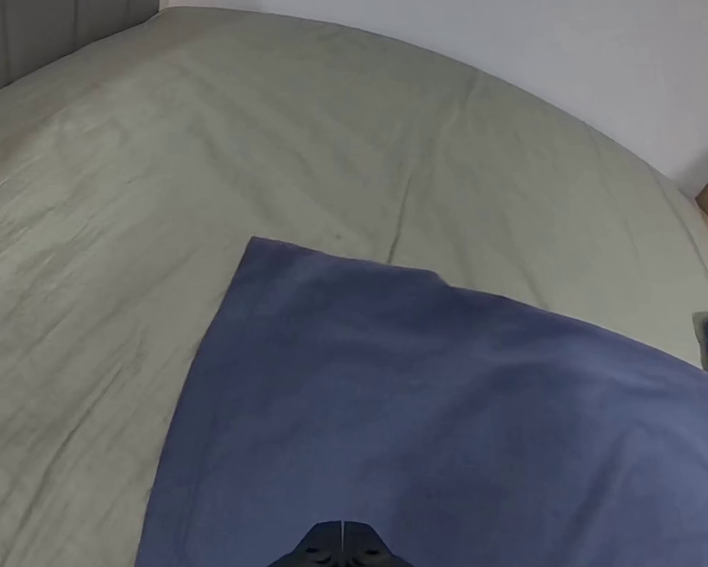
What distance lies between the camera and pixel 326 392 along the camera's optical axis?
184mm

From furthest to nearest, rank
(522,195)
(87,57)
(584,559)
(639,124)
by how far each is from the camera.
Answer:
1. (639,124)
2. (87,57)
3. (522,195)
4. (584,559)

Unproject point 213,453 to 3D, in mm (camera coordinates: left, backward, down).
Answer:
(61, -150, 71)

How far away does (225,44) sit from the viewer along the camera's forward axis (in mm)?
518

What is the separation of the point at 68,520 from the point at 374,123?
0.419 meters

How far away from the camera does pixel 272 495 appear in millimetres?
144

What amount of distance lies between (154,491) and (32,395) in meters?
0.081

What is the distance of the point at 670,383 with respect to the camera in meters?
0.269

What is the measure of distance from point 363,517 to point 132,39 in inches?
28.44

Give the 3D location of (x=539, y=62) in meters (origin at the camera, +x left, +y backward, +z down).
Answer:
(-0.421, -0.772, -0.528)

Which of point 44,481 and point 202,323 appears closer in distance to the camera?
point 44,481

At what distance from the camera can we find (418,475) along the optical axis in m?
0.167

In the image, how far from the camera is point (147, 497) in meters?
0.129

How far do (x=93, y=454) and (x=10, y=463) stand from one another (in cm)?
4.4

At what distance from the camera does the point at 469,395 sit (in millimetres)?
205

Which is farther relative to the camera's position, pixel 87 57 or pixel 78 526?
pixel 87 57

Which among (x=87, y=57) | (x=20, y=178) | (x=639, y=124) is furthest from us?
(x=639, y=124)

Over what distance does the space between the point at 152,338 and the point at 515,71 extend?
3.086 feet

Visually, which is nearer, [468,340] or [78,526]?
[78,526]

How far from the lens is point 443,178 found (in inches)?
14.17

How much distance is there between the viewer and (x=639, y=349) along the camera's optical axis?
284 mm

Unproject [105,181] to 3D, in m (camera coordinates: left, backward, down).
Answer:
(0.181, -0.252, -0.083)

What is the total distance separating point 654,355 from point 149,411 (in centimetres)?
39.0
